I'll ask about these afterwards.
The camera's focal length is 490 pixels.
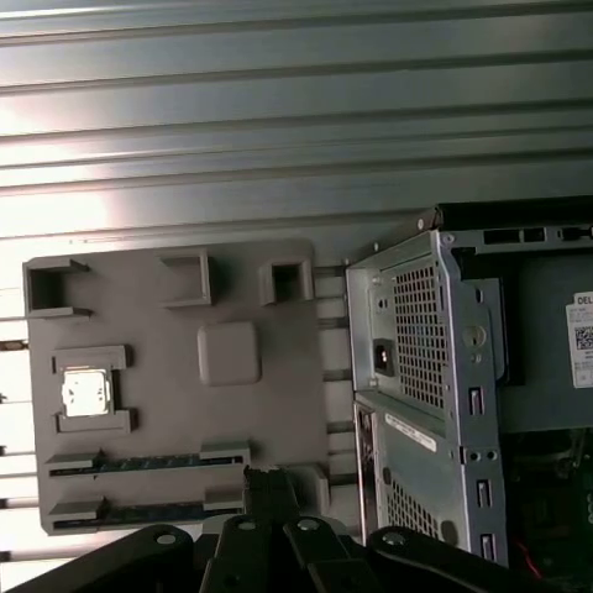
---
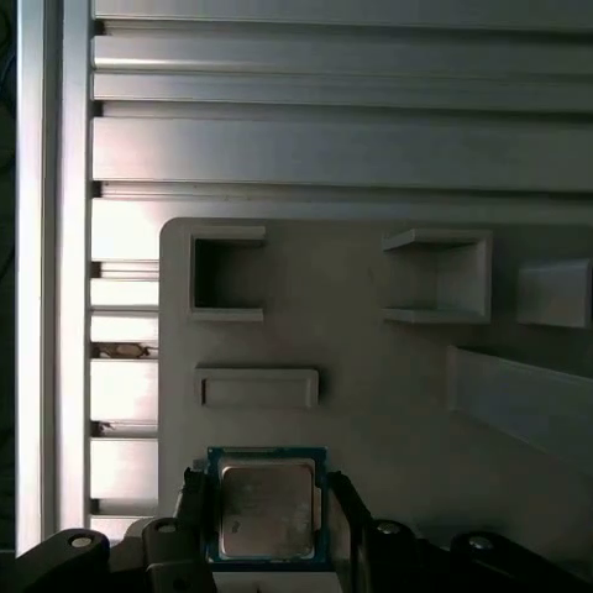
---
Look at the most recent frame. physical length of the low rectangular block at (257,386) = 2.2 inches.
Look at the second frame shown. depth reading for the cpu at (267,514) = 5.8 inches.
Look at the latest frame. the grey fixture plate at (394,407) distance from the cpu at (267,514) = 4.5 inches.
